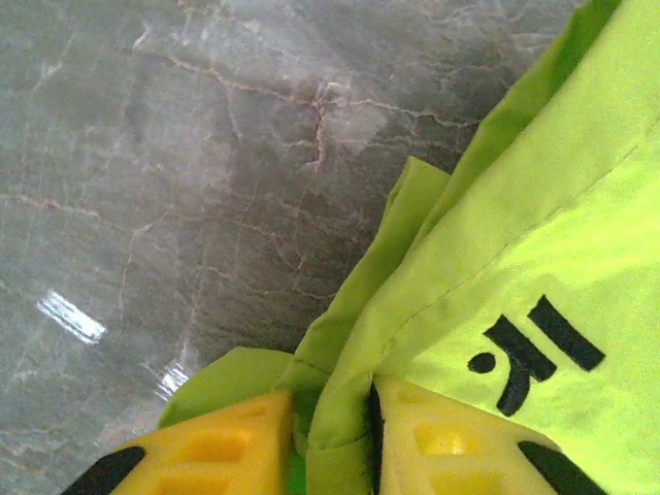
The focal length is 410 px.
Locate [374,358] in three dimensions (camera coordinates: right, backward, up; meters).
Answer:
(0.010, -0.085, -0.023)

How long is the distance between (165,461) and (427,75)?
0.098 meters

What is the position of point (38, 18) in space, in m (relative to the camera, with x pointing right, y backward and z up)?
(-0.062, -0.087, 0.050)

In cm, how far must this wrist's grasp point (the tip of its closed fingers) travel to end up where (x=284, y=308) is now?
2.9

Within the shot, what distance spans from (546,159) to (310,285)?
65 millimetres

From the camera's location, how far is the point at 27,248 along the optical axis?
3.95 inches

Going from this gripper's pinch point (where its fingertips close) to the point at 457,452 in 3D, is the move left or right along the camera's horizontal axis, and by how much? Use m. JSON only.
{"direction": "right", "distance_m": 0.022}

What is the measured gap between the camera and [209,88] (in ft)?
0.313

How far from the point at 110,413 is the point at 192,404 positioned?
3.6cm

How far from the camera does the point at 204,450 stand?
0.233ft

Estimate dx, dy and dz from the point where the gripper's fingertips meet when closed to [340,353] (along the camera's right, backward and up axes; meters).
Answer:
(0.002, 0.003, 0.011)

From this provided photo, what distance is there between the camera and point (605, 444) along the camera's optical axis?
10.1 centimetres

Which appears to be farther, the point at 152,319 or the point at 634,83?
the point at 152,319

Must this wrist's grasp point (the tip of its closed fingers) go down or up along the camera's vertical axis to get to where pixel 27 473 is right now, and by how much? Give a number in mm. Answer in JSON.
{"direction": "down", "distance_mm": 31}

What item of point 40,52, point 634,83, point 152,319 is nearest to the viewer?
point 634,83

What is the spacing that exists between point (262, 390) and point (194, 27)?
8.6 cm

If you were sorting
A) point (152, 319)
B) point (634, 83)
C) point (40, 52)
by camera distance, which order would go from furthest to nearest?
1. point (152, 319)
2. point (40, 52)
3. point (634, 83)

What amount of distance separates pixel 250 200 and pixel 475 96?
2.51 inches

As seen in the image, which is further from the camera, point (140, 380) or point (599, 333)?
point (140, 380)

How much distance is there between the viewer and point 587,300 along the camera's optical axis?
9.1 cm

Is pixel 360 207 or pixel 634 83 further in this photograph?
pixel 360 207

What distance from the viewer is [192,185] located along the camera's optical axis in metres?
0.101

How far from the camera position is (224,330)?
0.113 meters

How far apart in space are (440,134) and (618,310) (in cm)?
5.9

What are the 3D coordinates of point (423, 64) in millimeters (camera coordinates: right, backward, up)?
(24, -100, 45)

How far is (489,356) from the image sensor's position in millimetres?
92

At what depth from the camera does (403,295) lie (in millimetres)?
83
